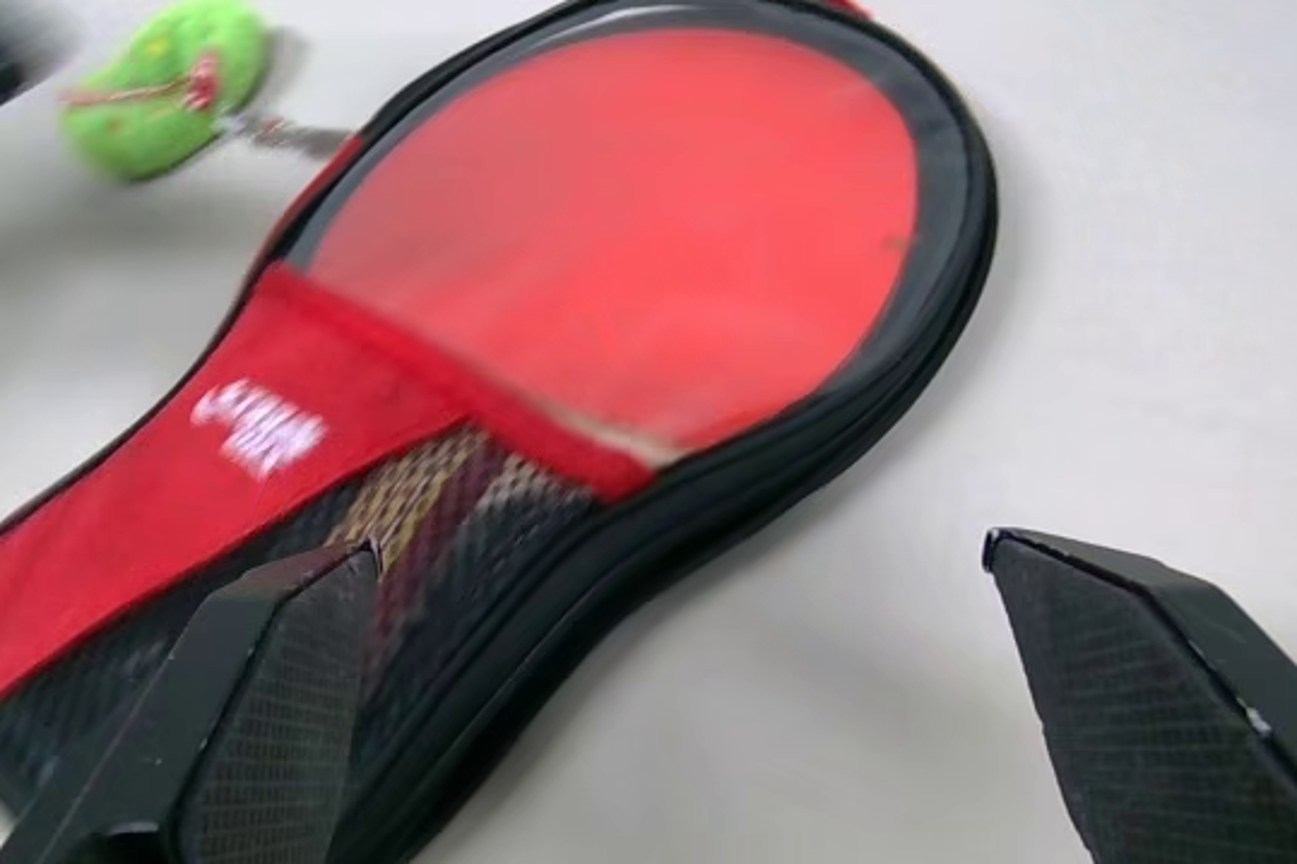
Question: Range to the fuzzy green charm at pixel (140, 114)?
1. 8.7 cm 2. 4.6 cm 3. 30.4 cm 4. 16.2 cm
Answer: 3

